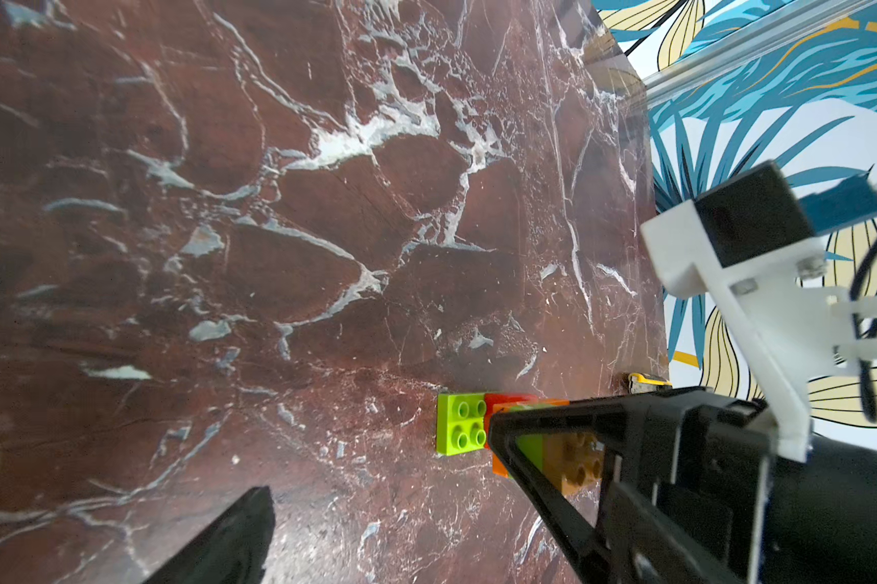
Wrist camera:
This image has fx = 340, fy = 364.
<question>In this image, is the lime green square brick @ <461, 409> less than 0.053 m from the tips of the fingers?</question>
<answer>no</answer>
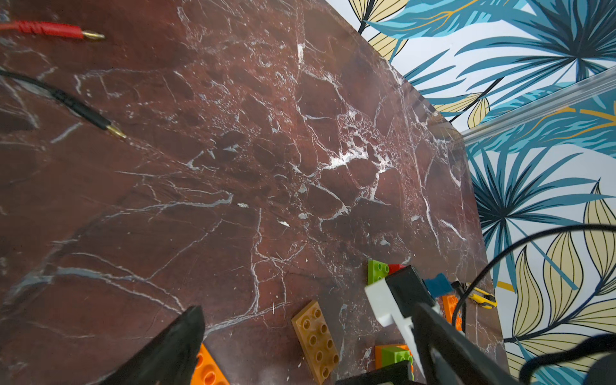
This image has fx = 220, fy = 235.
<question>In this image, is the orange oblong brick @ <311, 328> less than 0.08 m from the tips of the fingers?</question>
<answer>no</answer>
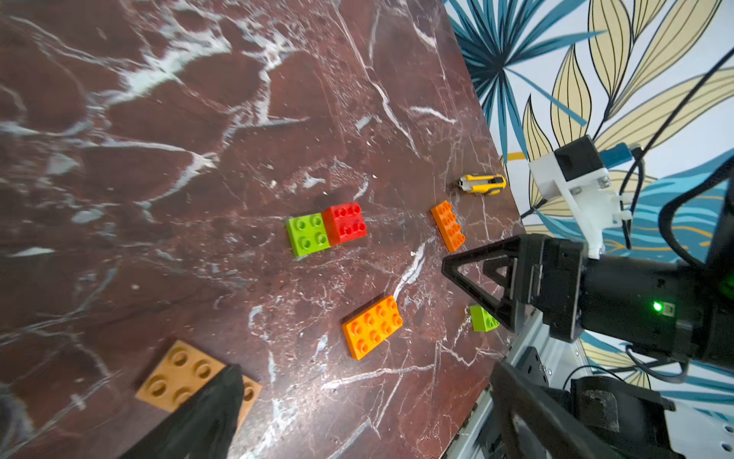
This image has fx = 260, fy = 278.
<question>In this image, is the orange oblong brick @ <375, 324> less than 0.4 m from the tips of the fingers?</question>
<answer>yes</answer>
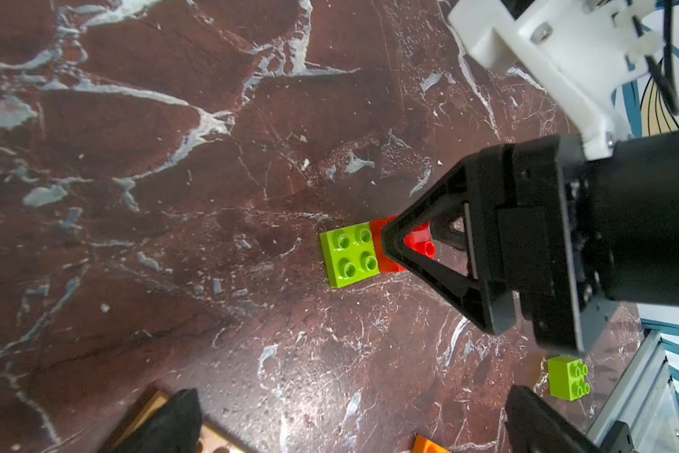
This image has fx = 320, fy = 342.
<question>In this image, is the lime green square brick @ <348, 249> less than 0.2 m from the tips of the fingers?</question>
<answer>yes</answer>
